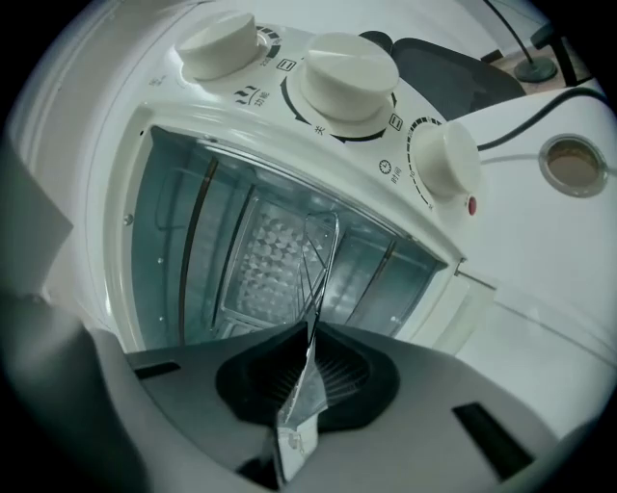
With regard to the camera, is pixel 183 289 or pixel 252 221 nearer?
pixel 183 289

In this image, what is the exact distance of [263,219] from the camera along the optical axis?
0.29m

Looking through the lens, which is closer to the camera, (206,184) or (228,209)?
(206,184)

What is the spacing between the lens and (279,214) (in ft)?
0.95

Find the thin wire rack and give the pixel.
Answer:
[319, 253]

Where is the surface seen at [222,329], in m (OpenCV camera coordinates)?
(-0.209, 0.190, 0.286)

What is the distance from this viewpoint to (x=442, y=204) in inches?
2.41

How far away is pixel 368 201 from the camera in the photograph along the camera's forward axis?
6.3cm

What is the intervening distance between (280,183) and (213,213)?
178mm

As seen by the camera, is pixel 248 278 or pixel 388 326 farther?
pixel 248 278

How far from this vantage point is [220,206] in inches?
8.16

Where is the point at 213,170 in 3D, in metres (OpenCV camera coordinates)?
(-0.083, -0.068, 0.101)

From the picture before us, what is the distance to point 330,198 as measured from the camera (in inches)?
3.26

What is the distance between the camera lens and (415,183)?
5.7 centimetres

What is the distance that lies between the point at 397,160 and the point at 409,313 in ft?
0.38

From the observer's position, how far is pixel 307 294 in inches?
13.30

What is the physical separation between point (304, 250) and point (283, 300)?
13.9cm

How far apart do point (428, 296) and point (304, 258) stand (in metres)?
0.25
